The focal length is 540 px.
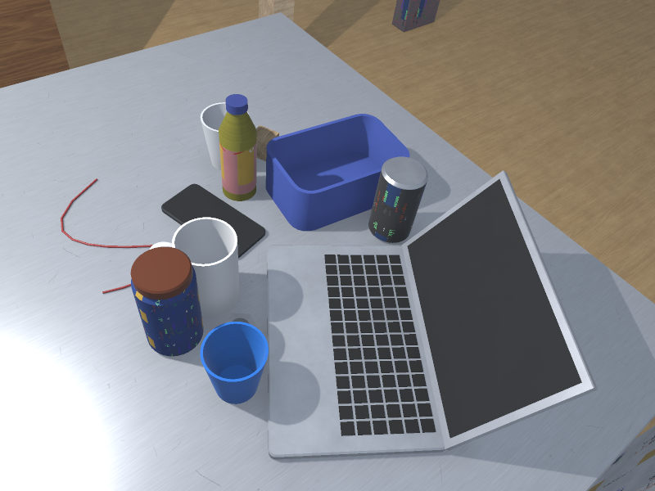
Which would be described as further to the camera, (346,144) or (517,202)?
(346,144)

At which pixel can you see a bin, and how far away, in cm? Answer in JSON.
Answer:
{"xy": [328, 166], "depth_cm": 91.3}

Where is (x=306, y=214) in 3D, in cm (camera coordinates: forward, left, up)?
(79.0, 3.1, 4.5)

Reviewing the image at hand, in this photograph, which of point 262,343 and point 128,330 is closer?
point 262,343

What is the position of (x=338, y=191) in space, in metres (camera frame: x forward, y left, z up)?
(0.781, -0.016, 0.079)

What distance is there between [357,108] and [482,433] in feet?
2.158

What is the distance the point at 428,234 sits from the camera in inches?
30.14

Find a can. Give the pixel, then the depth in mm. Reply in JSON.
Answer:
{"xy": [397, 199], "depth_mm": 744}

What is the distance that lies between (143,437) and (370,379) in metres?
0.269

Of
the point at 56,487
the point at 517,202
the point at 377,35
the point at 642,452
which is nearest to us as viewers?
the point at 56,487

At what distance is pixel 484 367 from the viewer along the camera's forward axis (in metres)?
0.611

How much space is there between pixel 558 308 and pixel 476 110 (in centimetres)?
185.2

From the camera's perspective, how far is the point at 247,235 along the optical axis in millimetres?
790

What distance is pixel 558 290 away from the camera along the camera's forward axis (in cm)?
79.5

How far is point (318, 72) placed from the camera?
3.600 feet

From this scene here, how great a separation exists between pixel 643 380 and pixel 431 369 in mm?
291

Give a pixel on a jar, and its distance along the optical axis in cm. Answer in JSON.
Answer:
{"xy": [168, 300], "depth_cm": 57.3}

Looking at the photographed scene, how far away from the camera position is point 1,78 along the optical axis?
162.3cm

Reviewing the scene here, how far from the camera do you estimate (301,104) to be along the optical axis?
1.022m

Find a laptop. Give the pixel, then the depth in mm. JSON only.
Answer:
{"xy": [417, 336], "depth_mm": 704}

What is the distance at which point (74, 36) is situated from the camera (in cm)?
231.3
